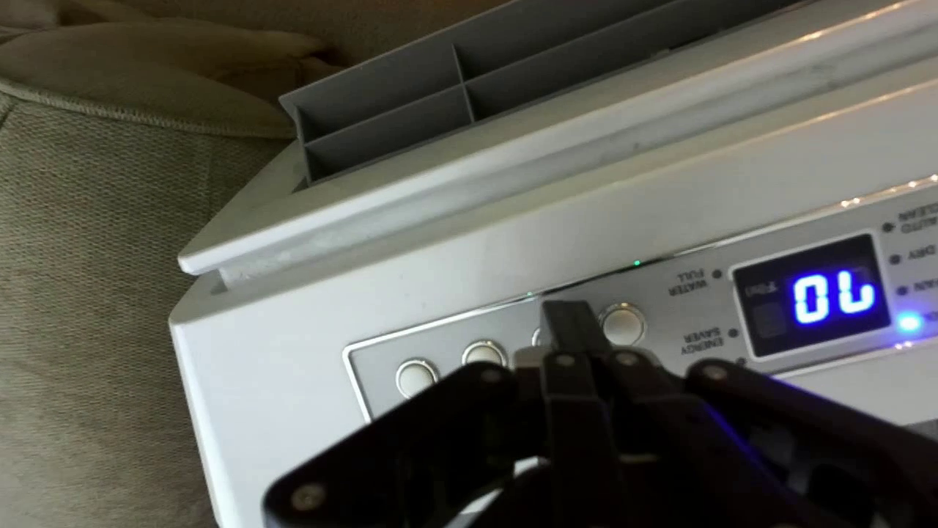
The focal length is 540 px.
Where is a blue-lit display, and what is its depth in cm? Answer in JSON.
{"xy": [813, 297], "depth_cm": 16.9}
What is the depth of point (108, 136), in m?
0.320
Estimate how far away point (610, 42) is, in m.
0.221
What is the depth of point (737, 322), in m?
0.175
